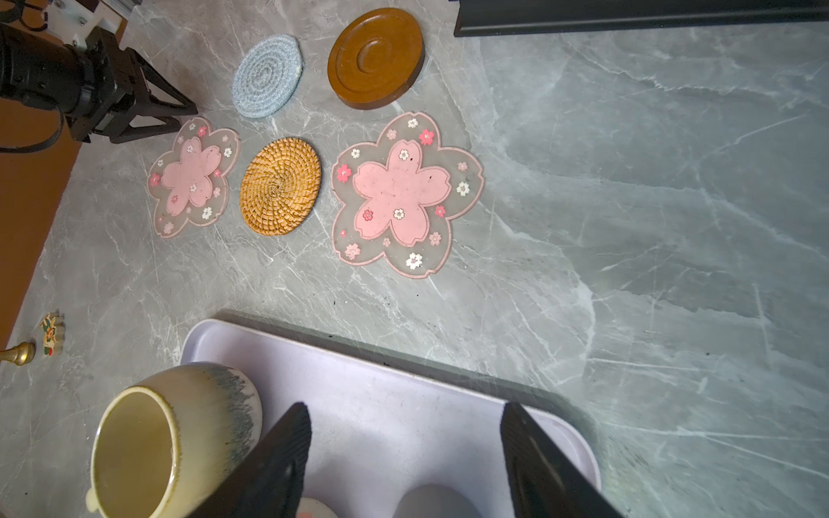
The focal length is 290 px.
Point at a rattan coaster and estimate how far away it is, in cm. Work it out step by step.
Pixel: (280, 184)
Opposite edges: (260, 233), (300, 139)
Size in pixels = √((300 - 260)² + (233 - 139)²) = 102 px
Real size ≈ 10.6 cm
Distance = focal length · real size / size in pixels = 290 · 10.6 / 102 = 30.1 cm
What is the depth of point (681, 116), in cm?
22.2
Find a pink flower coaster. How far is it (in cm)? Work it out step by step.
Pixel: (407, 184)
Opposite edges: (362, 265), (436, 124)
Size in pixels = √((436 - 362)² + (265 - 124)²) = 159 px
Real size ≈ 14.6 cm
Distance = focal length · real size / size in pixels = 290 · 14.6 / 159 = 26.6 cm
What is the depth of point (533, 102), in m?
0.259
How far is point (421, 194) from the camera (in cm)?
27.4
